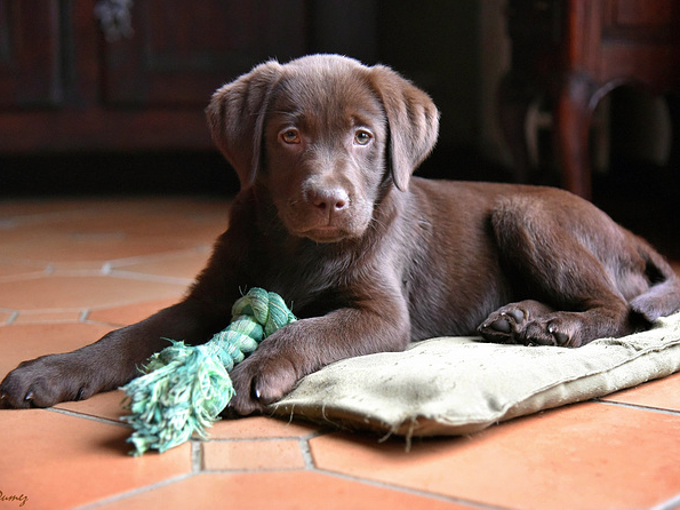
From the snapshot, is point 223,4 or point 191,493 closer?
point 191,493

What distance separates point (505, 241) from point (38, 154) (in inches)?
200

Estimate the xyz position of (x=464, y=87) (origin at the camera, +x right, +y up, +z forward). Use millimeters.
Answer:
(949, 1276, 6541)

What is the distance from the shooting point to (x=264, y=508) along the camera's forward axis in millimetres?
1483

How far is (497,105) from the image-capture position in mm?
4537

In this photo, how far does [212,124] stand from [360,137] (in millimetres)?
426

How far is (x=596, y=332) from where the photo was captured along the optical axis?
8.01 ft

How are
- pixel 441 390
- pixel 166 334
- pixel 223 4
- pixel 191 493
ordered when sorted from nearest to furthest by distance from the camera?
pixel 191 493 → pixel 441 390 → pixel 166 334 → pixel 223 4

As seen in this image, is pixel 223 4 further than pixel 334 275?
Yes

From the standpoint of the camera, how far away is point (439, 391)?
6.08 ft

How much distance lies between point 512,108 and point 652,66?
0.71 meters

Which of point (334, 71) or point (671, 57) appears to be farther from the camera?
point (671, 57)

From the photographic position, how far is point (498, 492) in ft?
5.11

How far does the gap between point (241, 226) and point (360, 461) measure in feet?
3.29

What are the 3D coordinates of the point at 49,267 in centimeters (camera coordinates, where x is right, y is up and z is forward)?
(-137, -6, 407)

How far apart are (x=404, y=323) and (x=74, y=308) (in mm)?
1429

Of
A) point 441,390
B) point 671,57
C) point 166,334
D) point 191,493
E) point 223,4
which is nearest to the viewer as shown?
point 191,493

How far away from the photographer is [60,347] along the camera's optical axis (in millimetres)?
2611

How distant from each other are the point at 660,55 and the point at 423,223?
6.58 feet

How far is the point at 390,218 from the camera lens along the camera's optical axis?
2.54 m

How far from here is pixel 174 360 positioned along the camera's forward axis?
1.89 m

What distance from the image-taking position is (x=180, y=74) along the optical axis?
6229mm

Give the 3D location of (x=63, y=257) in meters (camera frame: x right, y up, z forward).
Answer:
(-1.39, -0.01, 4.31)
